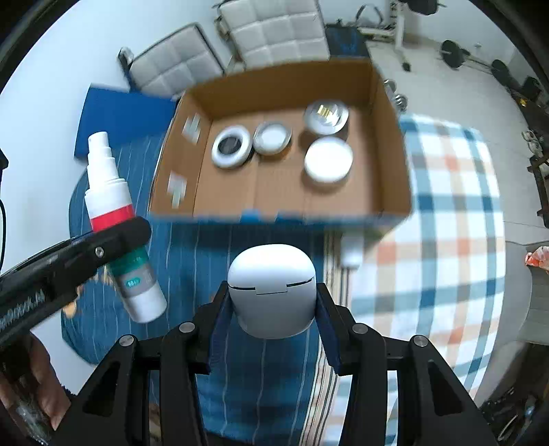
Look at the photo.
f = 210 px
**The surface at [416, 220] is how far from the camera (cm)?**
Approximately 26.7 centimeters.

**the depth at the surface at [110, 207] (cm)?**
Somewhere near 10.9 centimeters.

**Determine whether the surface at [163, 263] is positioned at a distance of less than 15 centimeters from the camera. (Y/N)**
N

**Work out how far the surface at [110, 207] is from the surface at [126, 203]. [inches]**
Best guess: 0.5 inches.

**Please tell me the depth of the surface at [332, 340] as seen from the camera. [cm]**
About 7.3 centimeters from the camera.

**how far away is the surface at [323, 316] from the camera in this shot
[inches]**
About 3.5 inches from the camera.

